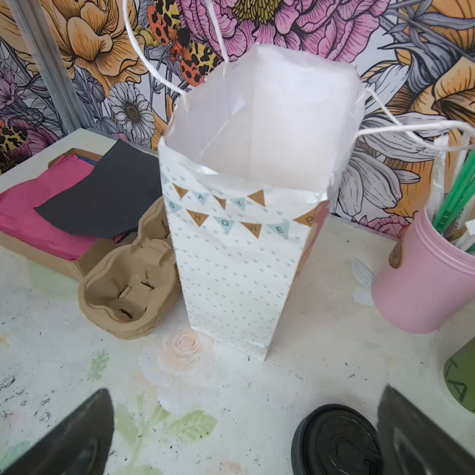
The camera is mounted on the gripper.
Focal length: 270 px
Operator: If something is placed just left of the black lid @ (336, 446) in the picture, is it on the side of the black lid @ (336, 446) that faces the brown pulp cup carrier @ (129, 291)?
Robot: Yes.
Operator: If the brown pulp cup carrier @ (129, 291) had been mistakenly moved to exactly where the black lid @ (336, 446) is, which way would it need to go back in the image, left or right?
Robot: Left.
